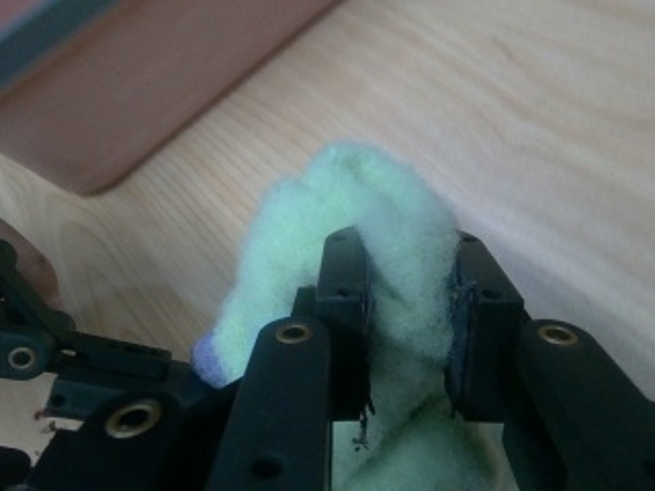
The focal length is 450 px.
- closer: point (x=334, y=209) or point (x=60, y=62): Point (x=334, y=209).
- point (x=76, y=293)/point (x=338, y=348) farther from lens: Point (x=76, y=293).
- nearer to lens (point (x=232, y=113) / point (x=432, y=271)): Point (x=432, y=271).
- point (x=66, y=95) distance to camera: 207 mm.
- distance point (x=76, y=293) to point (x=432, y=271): 202 mm.
